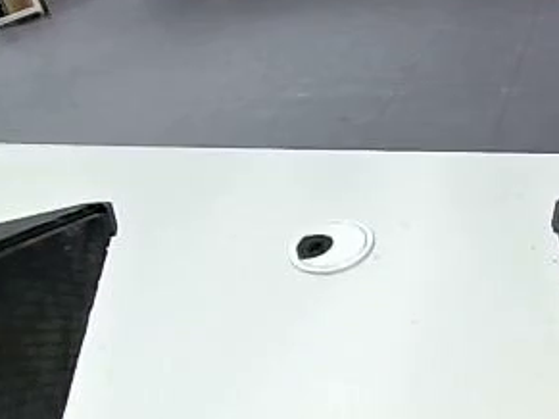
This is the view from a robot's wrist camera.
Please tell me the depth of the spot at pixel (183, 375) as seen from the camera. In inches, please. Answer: approx. 13.1 in
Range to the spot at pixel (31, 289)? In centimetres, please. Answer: approx. 8.0 cm
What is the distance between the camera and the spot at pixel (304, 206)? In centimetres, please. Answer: approx. 45.2 cm
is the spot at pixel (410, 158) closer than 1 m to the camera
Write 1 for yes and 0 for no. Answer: 1
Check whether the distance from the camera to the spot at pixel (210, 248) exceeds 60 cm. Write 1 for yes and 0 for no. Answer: 0
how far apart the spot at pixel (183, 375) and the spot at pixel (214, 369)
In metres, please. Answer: approx. 0.017 m
